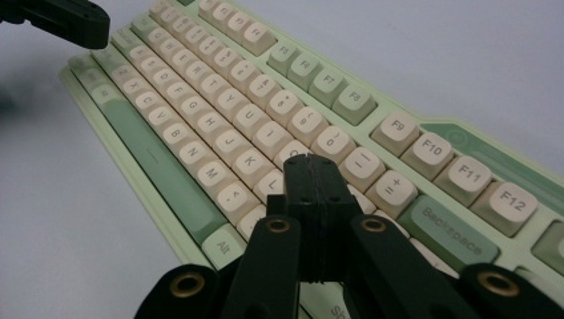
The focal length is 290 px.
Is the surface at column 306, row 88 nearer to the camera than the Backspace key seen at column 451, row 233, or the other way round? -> The Backspace key seen at column 451, row 233.
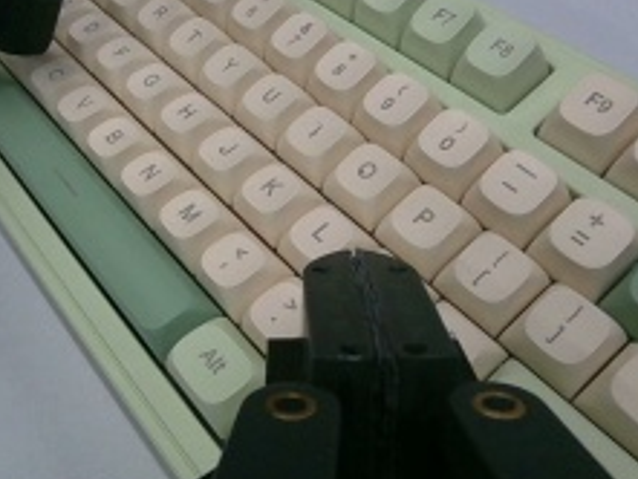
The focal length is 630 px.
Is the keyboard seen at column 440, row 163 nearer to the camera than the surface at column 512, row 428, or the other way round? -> The surface at column 512, row 428.
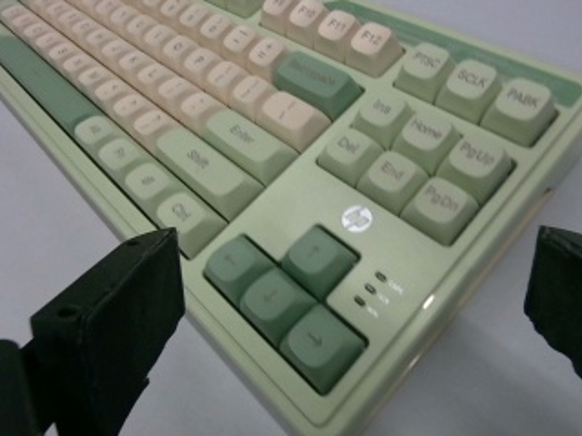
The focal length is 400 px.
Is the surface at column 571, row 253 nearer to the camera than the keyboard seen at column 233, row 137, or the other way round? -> The surface at column 571, row 253.
